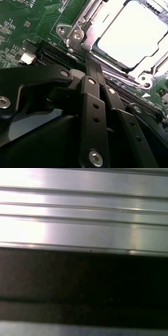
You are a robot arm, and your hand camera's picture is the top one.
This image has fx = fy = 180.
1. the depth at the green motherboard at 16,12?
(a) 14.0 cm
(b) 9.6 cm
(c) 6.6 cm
(a)
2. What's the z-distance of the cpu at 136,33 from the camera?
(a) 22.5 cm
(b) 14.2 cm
(b)
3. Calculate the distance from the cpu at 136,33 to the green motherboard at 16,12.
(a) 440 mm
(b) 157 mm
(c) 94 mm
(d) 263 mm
(c)
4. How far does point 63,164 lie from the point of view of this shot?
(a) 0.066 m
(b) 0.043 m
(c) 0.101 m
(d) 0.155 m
(a)
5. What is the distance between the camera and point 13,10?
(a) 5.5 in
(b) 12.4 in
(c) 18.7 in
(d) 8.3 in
(a)
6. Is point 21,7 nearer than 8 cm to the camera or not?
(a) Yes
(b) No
(b)
